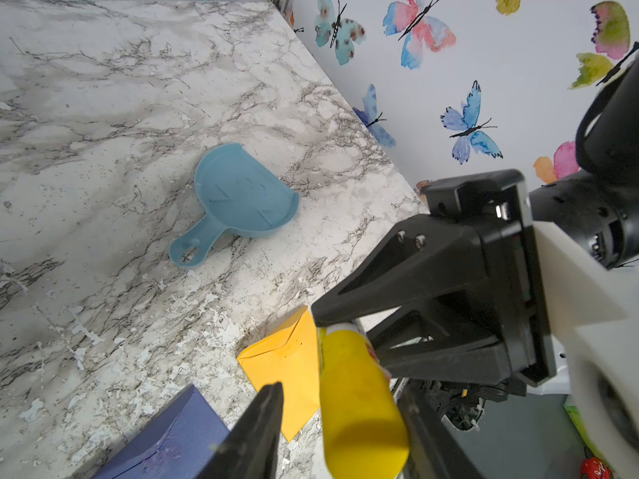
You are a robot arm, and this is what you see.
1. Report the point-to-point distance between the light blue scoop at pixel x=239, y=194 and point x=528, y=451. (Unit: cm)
Estimated: 65.8 cm.
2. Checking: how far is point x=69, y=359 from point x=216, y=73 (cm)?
It's about 43.6 cm.
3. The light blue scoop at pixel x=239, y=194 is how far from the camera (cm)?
40.9 cm or so.
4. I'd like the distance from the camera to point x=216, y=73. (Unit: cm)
48.1 cm.
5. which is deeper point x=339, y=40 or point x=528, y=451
Point x=339, y=40 is more distant.
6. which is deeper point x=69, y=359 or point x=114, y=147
The more distant is point x=114, y=147.
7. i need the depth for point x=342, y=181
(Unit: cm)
Roughly 51.8 cm.
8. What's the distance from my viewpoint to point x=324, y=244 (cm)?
44.5 cm, roughly.
